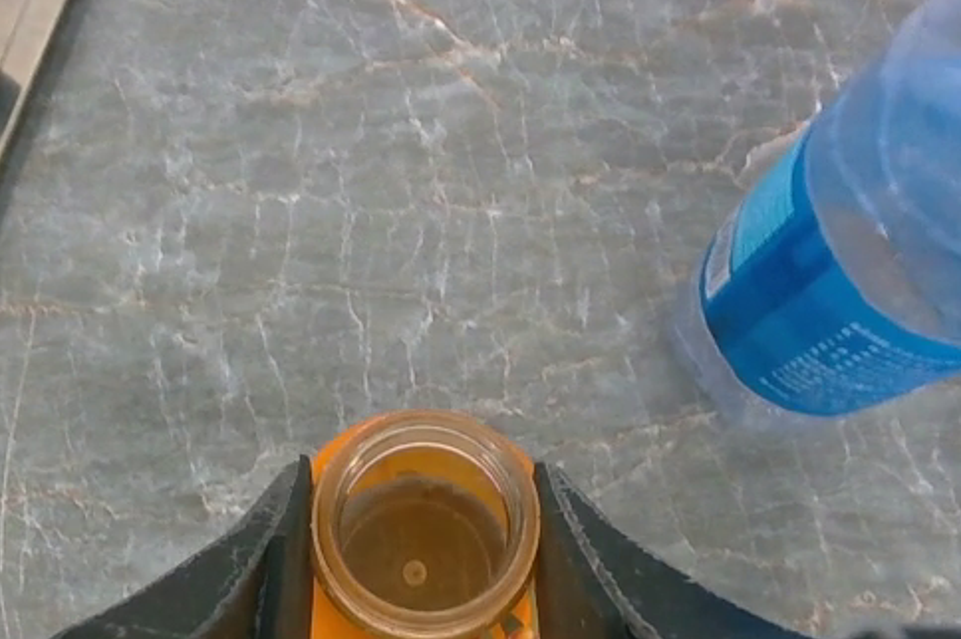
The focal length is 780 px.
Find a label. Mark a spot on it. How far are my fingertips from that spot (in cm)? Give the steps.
Where the fingertips would meet: at (430, 487), depth ≈ 14.9 cm
Label: at (795, 328), depth ≈ 17.0 cm
Forward = object depth - fingertip depth = 17.0 - 14.9 = 2.1 cm
Right of the fingertips ≈ 8.0 cm
Down from the fingertips ≈ -3.2 cm
Total distance = √(forward² + right² + down²) = √(2.1² + 8.0² + (-3.2)²) = 8.9 cm
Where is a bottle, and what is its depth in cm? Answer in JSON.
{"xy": [425, 497], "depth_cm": 16.1}
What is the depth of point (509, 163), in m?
0.27
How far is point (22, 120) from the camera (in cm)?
26.8
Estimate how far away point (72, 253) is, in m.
0.26
